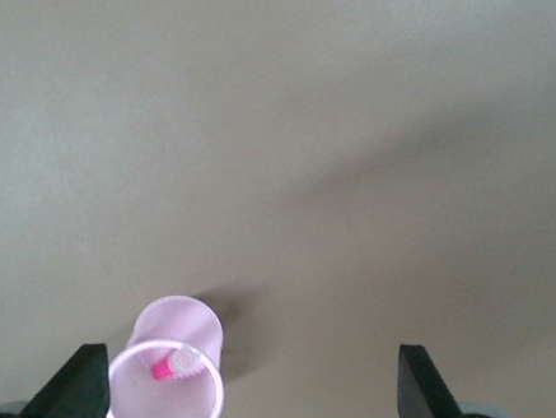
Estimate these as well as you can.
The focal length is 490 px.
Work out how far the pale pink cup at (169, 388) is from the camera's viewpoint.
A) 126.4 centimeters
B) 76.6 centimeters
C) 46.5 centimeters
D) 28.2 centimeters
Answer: C) 46.5 centimeters
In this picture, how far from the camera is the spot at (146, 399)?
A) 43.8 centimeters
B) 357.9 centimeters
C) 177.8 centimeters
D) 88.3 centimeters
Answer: A) 43.8 centimeters
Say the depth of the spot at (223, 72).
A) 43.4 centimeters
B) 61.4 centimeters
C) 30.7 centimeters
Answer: A) 43.4 centimeters
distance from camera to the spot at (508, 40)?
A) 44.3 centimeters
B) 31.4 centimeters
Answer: A) 44.3 centimeters
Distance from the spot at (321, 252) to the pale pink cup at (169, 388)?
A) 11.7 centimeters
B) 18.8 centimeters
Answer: B) 18.8 centimeters
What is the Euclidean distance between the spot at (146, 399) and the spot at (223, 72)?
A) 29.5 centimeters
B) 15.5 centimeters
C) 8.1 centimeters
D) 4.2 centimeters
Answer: A) 29.5 centimeters
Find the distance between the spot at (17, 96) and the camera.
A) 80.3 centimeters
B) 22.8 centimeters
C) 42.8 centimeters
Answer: C) 42.8 centimeters
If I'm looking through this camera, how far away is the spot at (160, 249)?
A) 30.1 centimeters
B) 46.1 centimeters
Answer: B) 46.1 centimeters
